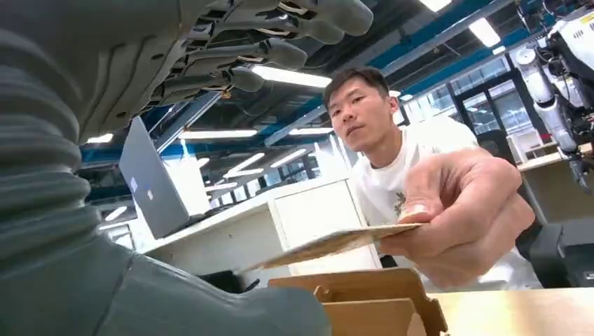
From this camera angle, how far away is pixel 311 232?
0.451 meters
